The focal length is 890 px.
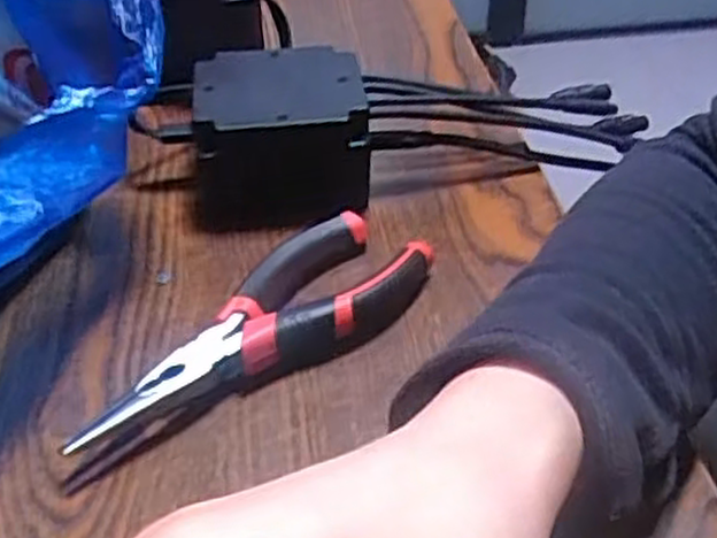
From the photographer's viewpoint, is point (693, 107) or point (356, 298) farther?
point (693, 107)

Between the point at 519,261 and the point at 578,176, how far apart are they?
0.080 metres

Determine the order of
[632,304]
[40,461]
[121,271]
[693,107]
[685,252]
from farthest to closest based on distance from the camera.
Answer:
1. [693,107]
2. [121,271]
3. [40,461]
4. [685,252]
5. [632,304]

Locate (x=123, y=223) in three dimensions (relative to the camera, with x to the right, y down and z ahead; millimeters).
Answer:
(-106, -20, 402)

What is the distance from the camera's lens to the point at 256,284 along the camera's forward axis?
35.3 cm

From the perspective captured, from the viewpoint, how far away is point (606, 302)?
23.5 centimetres

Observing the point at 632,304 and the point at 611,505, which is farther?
the point at 632,304

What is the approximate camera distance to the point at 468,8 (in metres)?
1.815

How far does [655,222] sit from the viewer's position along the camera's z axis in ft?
0.922

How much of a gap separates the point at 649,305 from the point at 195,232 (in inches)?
8.48

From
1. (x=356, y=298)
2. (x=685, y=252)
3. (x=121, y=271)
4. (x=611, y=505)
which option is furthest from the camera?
(x=121, y=271)

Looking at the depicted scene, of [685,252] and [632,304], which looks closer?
[632,304]

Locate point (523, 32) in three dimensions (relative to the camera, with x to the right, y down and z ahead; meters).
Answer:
(0.356, -0.510, 1.923)

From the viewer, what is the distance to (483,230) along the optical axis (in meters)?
0.401

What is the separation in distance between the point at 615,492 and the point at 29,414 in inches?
8.30

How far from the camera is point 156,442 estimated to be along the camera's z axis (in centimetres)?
30.9

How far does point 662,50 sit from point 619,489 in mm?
2076

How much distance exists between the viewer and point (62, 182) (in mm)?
314

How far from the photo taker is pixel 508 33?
191.2cm

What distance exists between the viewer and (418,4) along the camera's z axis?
570 mm

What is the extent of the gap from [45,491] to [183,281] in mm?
110

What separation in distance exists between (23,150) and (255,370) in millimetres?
112

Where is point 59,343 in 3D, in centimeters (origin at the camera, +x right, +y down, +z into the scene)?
(-11.6, 2.9, 34.7)
